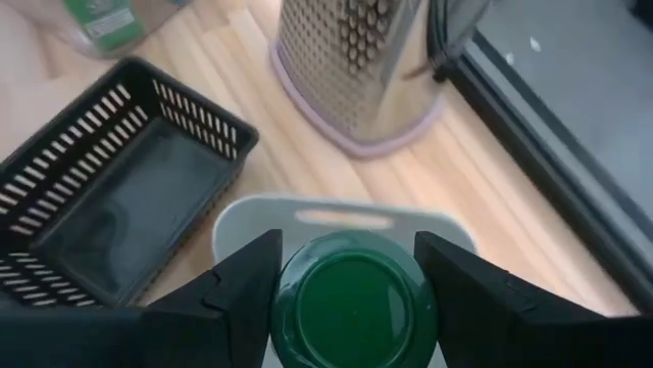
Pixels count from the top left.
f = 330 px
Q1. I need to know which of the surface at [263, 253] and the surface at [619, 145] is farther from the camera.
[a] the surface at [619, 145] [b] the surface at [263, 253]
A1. [a]

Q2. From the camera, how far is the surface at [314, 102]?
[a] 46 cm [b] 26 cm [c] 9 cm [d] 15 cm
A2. [b]

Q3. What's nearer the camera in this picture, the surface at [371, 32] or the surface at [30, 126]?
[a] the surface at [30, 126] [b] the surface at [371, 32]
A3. [b]

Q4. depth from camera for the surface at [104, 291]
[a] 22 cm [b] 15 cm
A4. [a]

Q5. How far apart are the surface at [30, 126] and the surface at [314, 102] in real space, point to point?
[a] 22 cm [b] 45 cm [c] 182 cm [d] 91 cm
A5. [a]

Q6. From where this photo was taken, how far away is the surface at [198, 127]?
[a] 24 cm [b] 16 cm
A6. [a]

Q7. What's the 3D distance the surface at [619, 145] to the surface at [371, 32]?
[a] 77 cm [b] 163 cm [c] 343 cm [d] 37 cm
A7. [b]

